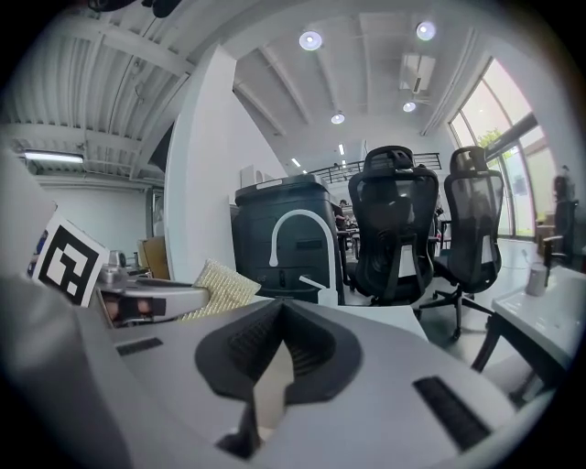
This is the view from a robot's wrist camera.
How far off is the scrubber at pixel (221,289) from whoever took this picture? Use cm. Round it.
18 centimeters
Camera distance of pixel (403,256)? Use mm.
564 millimeters
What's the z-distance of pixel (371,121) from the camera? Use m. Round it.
4.05 meters
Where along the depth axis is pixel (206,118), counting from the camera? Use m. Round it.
0.53 meters
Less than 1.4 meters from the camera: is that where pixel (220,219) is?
Yes
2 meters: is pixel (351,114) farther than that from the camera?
Yes
